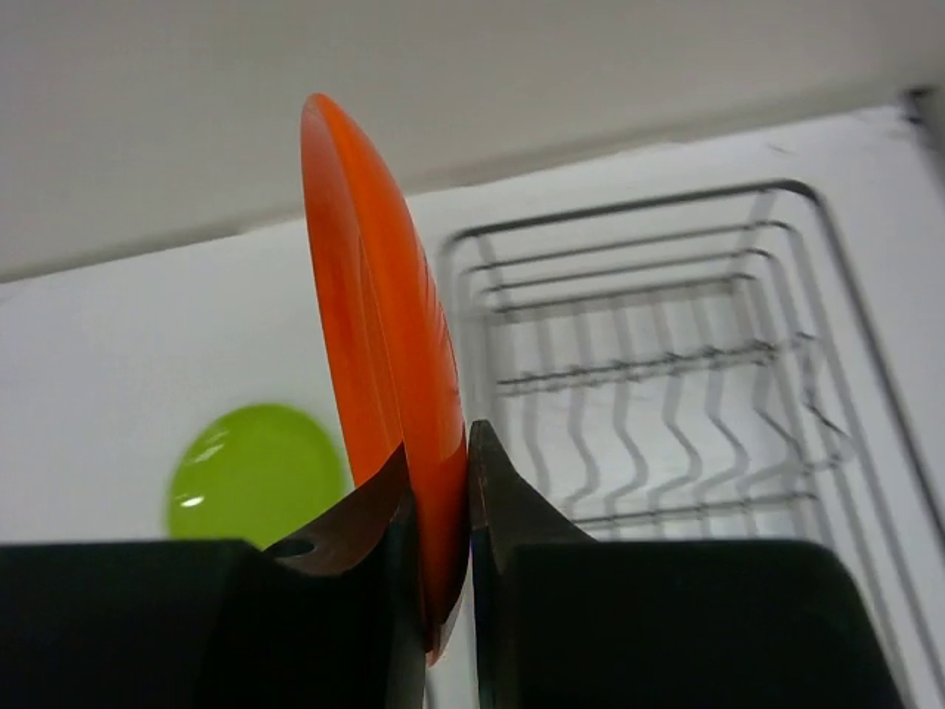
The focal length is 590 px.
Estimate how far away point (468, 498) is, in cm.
9.3
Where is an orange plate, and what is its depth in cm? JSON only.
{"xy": [408, 336], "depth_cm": 10.0}
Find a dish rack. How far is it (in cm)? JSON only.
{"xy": [674, 368], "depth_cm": 45.2}
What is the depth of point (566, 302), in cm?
48.4
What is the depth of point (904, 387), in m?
0.42
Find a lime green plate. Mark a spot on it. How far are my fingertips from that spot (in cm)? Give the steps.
Where the fingertips would meet: pixel (454, 434), depth ≈ 14.9 cm
Lime green plate: pixel (260, 473), depth ≈ 46.8 cm
Ahead = object depth - fingertip depth = 46.8 - 14.9 = 31.9 cm
Right of the fingertips ≈ -16.8 cm
Down from the fingertips ≈ 7.3 cm
Distance = √(ahead² + right² + down²) = √(31.9² + (-16.8)² + 7.3²) = 36.8 cm
